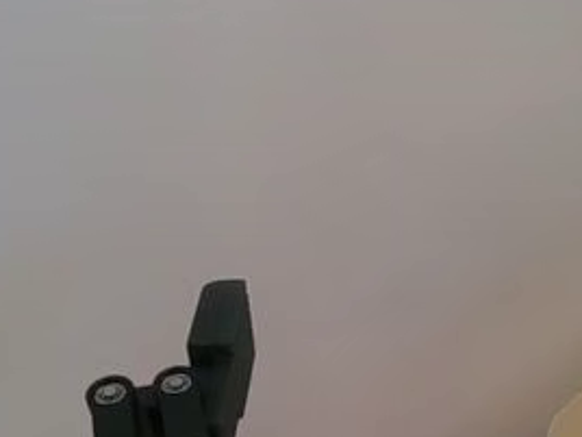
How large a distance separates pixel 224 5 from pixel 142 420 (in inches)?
10.10

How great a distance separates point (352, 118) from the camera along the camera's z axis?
1.444 ft

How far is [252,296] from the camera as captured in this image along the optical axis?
43.0 centimetres

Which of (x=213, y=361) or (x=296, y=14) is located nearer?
(x=213, y=361)

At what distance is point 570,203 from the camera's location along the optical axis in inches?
22.17

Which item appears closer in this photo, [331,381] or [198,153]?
[198,153]

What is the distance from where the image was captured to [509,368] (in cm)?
56.7

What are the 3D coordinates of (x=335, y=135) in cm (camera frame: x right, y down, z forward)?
(2.3, -4.2, 43.6)

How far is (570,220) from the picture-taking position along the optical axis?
0.567 metres

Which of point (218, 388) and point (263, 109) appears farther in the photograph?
point (263, 109)

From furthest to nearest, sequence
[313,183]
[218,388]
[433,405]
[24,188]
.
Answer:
1. [433,405]
2. [313,183]
3. [24,188]
4. [218,388]

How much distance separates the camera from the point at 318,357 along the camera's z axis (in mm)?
464

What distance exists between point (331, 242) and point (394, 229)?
44 mm

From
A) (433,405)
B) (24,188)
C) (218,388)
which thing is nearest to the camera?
(218,388)

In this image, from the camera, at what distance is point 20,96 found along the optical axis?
13.59 inches

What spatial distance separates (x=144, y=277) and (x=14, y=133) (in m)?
0.084

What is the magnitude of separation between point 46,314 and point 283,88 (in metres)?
0.145

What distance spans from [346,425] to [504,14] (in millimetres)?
254

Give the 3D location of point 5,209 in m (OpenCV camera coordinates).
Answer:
(-0.108, -0.003, 0.351)

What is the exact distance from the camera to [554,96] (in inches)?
20.84

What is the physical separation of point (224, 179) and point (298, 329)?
95mm

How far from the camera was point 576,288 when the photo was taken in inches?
23.25

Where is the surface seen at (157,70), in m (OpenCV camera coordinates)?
(-0.055, -0.062, 0.374)
